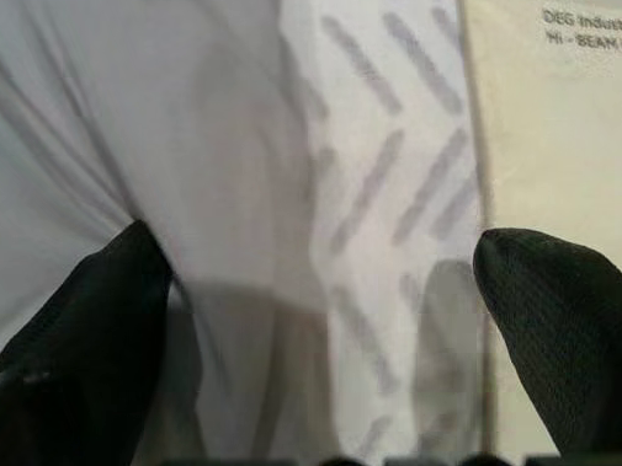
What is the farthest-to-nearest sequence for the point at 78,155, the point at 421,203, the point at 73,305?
the point at 421,203, the point at 78,155, the point at 73,305

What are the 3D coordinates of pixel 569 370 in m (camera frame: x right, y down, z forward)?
(0.037, 0.020, 0.073)

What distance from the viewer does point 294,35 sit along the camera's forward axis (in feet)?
0.400

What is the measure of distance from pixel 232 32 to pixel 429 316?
0.261 feet

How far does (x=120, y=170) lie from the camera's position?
93mm

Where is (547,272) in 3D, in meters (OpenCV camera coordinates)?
(0.037, 0.006, 0.079)

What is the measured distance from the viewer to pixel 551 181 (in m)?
0.132

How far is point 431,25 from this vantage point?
0.132 meters

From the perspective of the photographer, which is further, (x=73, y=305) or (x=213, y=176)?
(x=213, y=176)

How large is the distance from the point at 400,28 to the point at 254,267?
0.078 meters

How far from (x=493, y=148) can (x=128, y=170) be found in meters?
0.091

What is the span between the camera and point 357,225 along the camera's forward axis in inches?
4.70

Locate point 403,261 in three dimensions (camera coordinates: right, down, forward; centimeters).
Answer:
(2.2, 0.7, 12.1)

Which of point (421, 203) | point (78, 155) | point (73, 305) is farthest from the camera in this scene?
point (421, 203)

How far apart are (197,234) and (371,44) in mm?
72

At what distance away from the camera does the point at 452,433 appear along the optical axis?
0.118 metres

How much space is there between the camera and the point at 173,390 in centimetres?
8.7

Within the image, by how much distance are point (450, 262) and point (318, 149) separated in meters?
0.043

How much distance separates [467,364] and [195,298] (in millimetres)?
69

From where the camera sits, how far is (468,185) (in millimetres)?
128

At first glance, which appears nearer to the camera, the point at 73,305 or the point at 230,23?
the point at 73,305

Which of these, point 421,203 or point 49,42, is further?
point 421,203

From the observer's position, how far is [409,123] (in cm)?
12.8
